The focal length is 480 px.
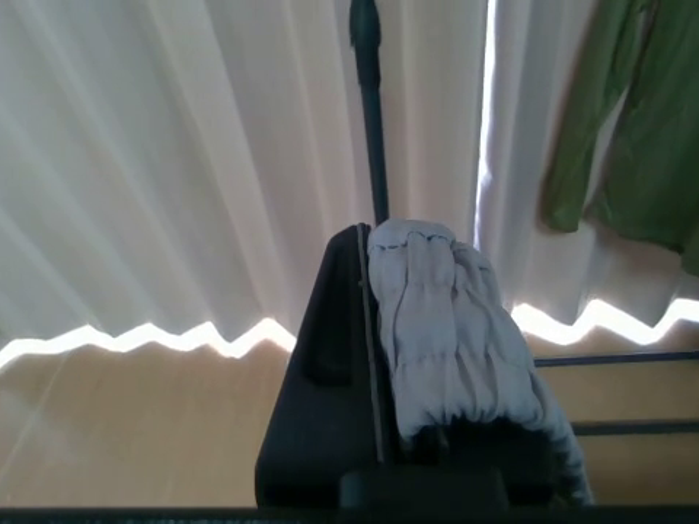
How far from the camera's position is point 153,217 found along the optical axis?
1.02m

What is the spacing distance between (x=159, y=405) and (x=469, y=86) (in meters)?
1.05

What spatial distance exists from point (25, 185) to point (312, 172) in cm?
60.3

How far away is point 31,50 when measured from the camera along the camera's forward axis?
77.1cm

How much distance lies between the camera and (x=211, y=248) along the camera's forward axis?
1108 mm

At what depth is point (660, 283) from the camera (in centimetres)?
106.1

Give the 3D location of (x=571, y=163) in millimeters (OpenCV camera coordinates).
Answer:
(380, -169, 829)

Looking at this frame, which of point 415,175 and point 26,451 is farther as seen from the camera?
point 26,451

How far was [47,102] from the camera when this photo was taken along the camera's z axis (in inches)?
33.03

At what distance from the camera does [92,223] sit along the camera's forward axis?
1051mm

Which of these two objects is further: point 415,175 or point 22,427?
point 22,427

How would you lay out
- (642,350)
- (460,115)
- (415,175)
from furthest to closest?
(642,350), (415,175), (460,115)

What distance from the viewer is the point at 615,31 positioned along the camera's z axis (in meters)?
0.66

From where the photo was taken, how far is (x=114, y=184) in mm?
968

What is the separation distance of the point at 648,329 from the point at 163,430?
1.20m

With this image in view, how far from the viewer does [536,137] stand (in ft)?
2.74

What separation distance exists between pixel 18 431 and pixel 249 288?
0.72 metres

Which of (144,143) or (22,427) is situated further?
(22,427)

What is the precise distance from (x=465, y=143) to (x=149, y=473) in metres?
1.00

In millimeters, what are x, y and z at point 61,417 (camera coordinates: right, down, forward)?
(-759, 409, 1244)

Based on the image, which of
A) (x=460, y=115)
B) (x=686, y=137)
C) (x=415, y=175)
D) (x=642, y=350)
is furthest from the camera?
(x=642, y=350)

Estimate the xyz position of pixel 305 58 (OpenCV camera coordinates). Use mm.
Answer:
(-72, -324, 761)

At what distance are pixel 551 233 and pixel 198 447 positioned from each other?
0.93 metres
